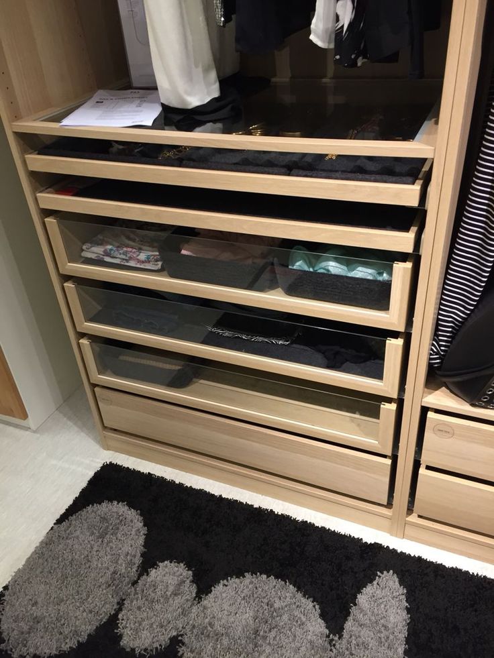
Give me the depth of the open drawer with jewelry tray at (x=272, y=149). Tell me briefly.
=> 186 centimeters or so.
Report the depth value at the wardrobe interior shelf at (x=270, y=105). Tell me briefly.
=> Depth: 216 centimeters.
How far does the camera sit from the drawer front panel at (x=244, y=277)? Tell me briefly.
=> About 213 centimeters.
